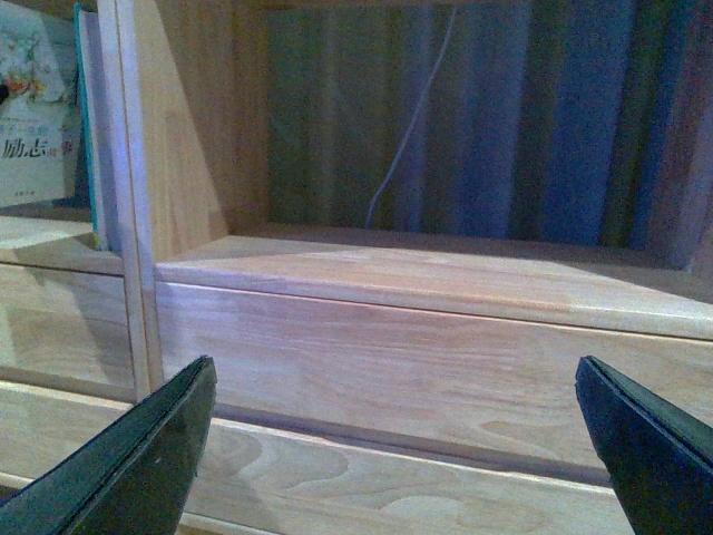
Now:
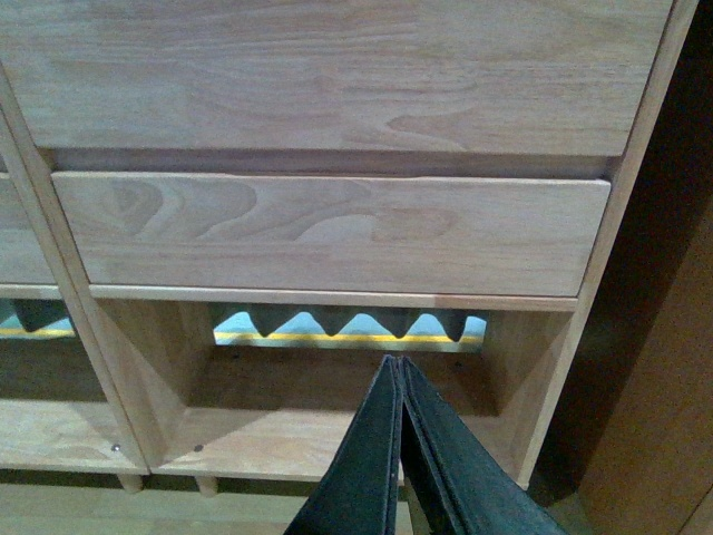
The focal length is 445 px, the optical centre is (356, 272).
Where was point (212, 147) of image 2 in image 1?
[314, 418]
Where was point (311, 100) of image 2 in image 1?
[411, 396]
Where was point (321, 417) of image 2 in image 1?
out of view
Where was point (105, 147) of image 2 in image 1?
[221, 401]
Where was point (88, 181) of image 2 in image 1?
hidden
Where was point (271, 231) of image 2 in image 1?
[356, 496]
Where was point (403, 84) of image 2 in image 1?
[500, 395]
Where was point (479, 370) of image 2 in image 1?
out of view
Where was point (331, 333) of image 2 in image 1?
out of view
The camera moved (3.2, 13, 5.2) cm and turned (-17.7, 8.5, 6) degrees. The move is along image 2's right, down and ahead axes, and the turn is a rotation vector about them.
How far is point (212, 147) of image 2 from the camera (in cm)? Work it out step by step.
In image 1: (314, 418)
Lens distortion: small
Without the rotation = (314, 418) rotated by (17.7, -8.5, -6) degrees = (258, 284)
Shift in y = 284 - 147 = 137 px
Pixels from centre = 284 - 272 = 12 px
Depth = (focal length * move down - pixels from centre * move ahead) / shift = (445 * 13 - 12 * 5.2) / 137 = (5785 - 62.4) / 137 = 5722.6 / 137 = 41.8 cm
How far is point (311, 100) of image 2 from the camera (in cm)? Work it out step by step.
In image 1: (411, 396)
Lens distortion: small
Without the rotation = (411, 396) rotated by (17.7, -8.5, -6) degrees = (349, 252)
Shift in y = 252 - 100 = 152 px
Pixels from centre = 252 - 272 = -20 px
Depth = (focal length * move down - pixels from centre * move ahead) / shift = (445 * 13 - (-20) * 5.2) / 152 = (5785 - (-104)) / 152 = 5889 / 152 = 38.7 cm
